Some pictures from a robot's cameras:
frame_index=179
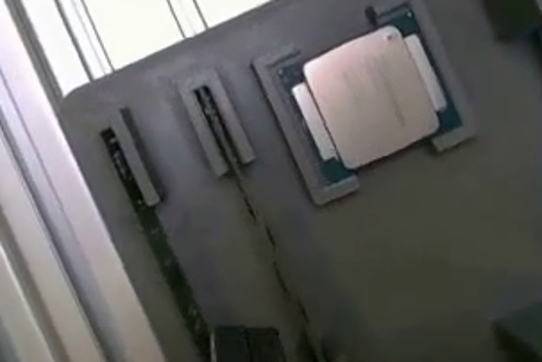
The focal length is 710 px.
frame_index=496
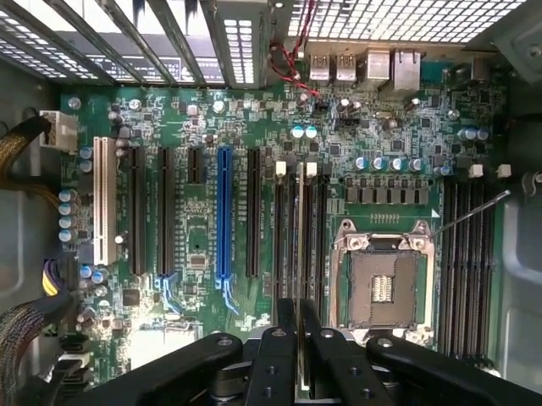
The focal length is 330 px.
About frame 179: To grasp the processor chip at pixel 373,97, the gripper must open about 3.7 cm.
